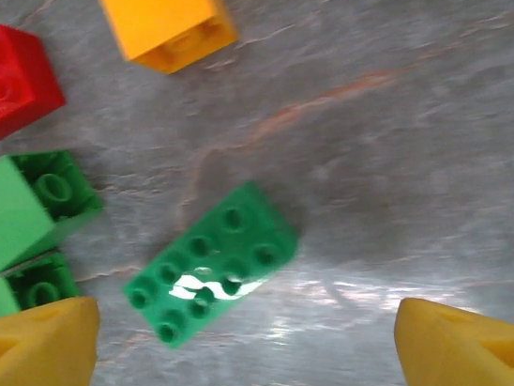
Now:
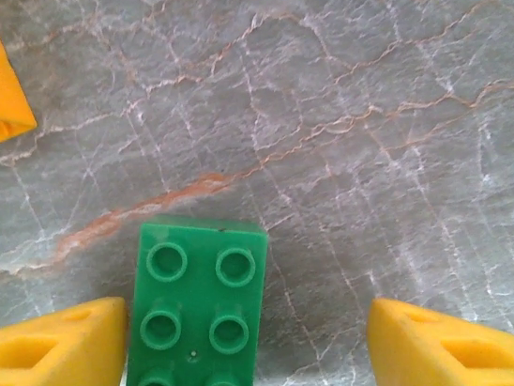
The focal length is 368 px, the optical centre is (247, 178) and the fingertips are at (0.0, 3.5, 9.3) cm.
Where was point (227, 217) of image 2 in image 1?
[388, 107]
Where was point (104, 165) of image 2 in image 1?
[288, 67]
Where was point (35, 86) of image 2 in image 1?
[236, 8]
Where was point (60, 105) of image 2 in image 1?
[254, 21]
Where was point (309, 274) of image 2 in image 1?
[460, 157]
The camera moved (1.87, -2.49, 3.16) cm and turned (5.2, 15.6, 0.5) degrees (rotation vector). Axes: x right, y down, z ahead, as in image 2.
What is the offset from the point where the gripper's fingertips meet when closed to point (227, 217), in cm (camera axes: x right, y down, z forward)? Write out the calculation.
In image 1: (388, 107)
Lens distortion: small
With the camera's turn undone = (388, 107) rotated by (-5.2, -15.6, -0.5) degrees = (280, 144)
Disparity in y = 144 - 217 = -73 px
Pixels from centre = 144 - 178 = -34 px
Depth = (focal length · move down - pixels from centre · move ahead) / disparity = (368 · (-2.49) - (-34) · 3.16) / (-73) = (-916.32 - (-107.44)) / (-73) = -808.88 / (-73) = 11.1 cm
Right of the camera = (x - centre x) · depth / focal length = (227 - 247) · 11.1 / 368 = -0.6 cm
Down from the camera = (y - centre y) · depth / focal length = (217 - 178) · 11.1 / 368 = 1.2 cm
Offset = (right, down, depth) - fingertips = (-0.6, 1.2, 11.1) - (0.0, 3.5, 9.3) = (-0.6, -2.3, 1.8) cm
Between the fingers? no
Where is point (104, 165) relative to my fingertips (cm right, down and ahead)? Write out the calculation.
In image 1: (288, 67)
Lens distortion: small
With the camera's turn undone = (288, 67) rotated by (-5.2, -15.6, -0.5) degrees = (186, 102)
Disparity in x = 186 - 104 = 82 px
Pixels from centre = 186 - 247 = -61 px
Depth = (focal length · move right - pixels from centre · move ahead) / disparity = (368 · 1.87 - (-61) · 3.16) / 82 = (688.16 - (-192.76)) / 82 = 880.92 / 82 = 10.7 cm
Right of the camera = (x - centre x) · depth / focal length = (104 - 247) · 10.7 / 368 = -4.2 cm
Down from the camera = (y - centre y) · depth / focal length = (165 - 178) · 10.7 / 368 = -0.4 cm
Offset = (right, down, depth) - fingertips = (-4.2, -0.4, 10.7) - (0.0, 3.5, 9.3) = (-4.2, -3.9, 1.4) cm
Between the fingers? no
